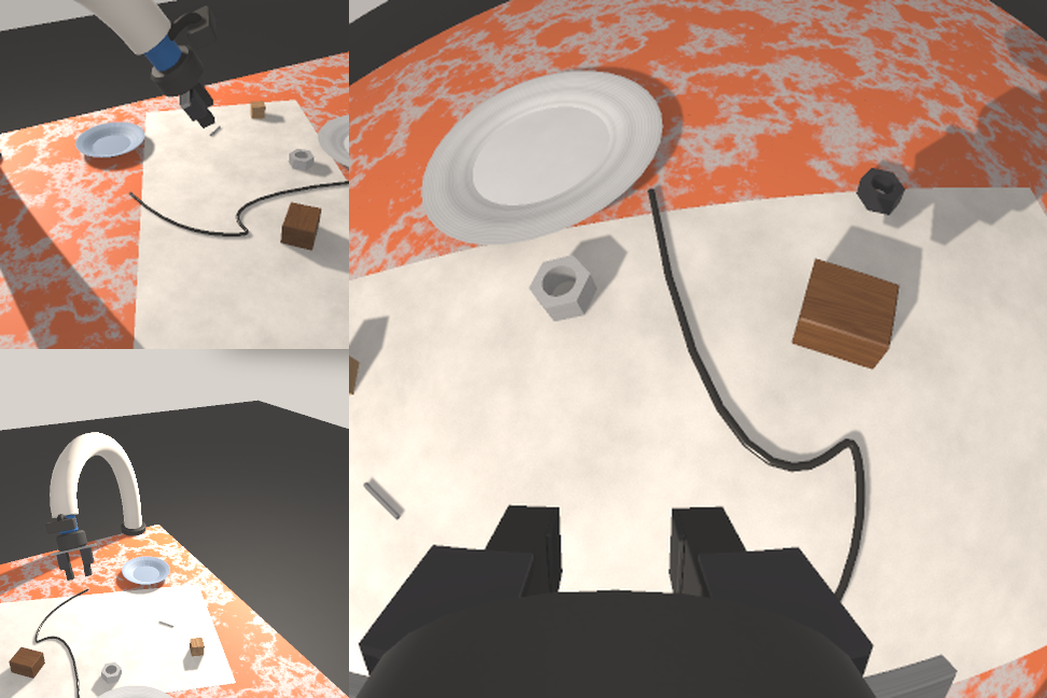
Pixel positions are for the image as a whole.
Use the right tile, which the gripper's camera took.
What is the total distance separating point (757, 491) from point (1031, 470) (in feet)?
0.636

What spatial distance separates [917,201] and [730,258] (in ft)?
0.557

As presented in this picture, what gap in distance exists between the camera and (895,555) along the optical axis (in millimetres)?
243

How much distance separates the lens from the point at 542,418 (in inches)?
11.27

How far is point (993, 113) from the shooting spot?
39.3 cm

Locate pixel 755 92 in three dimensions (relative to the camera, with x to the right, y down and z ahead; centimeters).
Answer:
(6.3, -24.8, 40.5)

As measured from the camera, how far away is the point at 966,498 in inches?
9.94

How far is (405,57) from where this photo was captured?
52.5 centimetres

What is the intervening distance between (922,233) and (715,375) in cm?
20.1

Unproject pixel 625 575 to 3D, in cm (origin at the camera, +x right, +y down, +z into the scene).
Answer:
(-3.9, 13.1, 24.6)

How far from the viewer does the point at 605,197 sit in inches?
13.30

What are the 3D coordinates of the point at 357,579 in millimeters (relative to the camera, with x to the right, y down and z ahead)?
(-238, 168, 240)

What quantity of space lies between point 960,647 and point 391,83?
0.871 meters

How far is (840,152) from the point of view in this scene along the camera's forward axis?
1.204 feet

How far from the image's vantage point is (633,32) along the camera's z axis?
18.53 inches

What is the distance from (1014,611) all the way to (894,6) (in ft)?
2.259

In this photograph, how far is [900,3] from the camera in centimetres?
49.3
